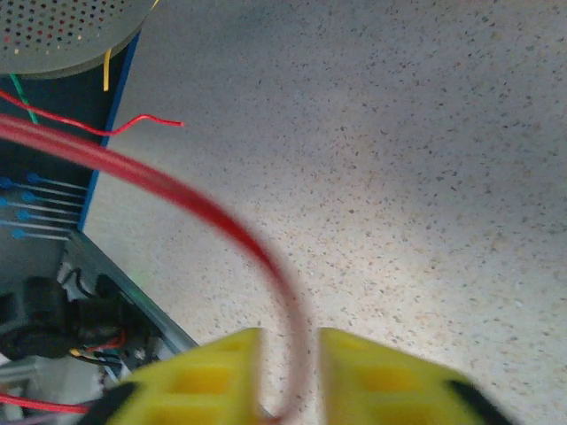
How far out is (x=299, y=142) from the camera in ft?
1.09

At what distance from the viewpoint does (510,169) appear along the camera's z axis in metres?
0.21

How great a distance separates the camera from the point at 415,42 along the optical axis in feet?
0.88

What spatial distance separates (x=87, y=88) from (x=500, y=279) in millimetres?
744

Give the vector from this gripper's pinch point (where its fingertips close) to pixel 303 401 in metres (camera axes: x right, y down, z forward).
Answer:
(0.014, 0.116, 0.186)

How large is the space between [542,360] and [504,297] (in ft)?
0.12

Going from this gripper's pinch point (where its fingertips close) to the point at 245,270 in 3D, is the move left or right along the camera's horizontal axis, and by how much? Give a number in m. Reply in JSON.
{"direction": "left", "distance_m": 0.040}

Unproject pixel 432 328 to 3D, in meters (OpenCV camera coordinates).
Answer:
(0.097, 0.074, 0.225)

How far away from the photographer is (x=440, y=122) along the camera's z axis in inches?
9.63

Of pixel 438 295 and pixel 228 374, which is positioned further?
pixel 438 295

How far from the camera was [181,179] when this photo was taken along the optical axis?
1.506 ft

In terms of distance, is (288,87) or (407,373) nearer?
(407,373)

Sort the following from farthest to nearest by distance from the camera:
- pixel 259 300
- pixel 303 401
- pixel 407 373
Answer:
pixel 259 300 → pixel 303 401 → pixel 407 373

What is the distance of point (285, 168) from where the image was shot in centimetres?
33.7

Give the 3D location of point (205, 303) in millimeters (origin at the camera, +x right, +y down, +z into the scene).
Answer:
(-88, 96, 383)

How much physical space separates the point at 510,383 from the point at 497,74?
0.19m

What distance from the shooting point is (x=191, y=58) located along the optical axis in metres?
0.50

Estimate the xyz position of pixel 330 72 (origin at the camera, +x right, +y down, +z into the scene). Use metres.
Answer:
(0.042, -0.133, 0.320)

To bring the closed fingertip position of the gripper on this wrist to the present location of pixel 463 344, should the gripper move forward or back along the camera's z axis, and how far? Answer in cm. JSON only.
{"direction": "forward", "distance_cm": 11.9}

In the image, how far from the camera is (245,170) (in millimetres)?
375

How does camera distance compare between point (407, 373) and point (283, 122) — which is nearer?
point (407, 373)

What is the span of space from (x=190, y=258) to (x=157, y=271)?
0.252 ft

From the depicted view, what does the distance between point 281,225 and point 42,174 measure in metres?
0.57

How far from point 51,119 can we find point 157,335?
47.3cm

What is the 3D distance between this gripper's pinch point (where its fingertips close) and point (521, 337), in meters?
0.17

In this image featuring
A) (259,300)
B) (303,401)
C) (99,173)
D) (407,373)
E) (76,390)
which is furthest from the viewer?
(99,173)

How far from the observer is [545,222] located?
19.5cm
